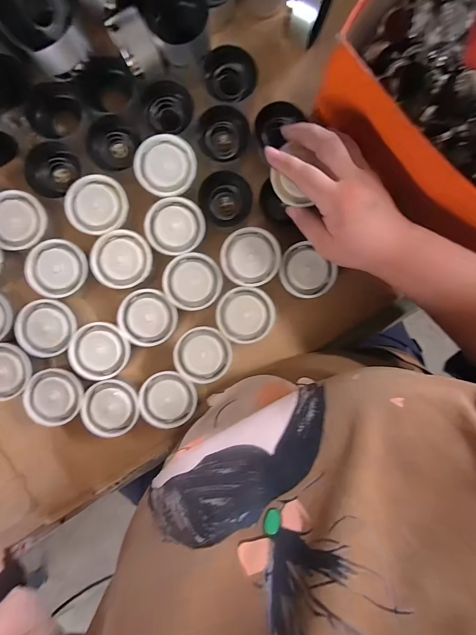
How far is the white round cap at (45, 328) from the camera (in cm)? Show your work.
Edge pixels: (13, 328), (77, 328)
Real size ≈ 7.0 cm
Apparent size = 77 - 13 = 64 px
Focal length ≈ 300 px
Distance from the camera = focal length · real size / apparent size = 300 · 7.0 / 64 = 32.8 cm
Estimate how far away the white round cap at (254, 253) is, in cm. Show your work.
Edge pixels: (219, 257), (281, 257)
Real size ≈ 6.8 cm
Apparent size = 281 - 219 = 62 px
Distance from the camera = focal length · real size / apparent size = 300 · 6.8 / 62 = 32.9 cm
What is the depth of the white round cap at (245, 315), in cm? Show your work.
Edge pixels: (215, 316), (276, 316)
Real size ≈ 6.8 cm
Apparent size = 276 - 215 = 61 px
Distance from the camera = focal length · real size / apparent size = 300 · 6.8 / 61 = 33.4 cm
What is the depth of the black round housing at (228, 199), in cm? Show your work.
Edge pixels: (225, 170), (225, 227)
Real size ≈ 6.7 cm
Apparent size = 227 - 170 = 57 px
Distance from the camera = focal length · real size / apparent size = 300 · 6.7 / 57 = 35.3 cm
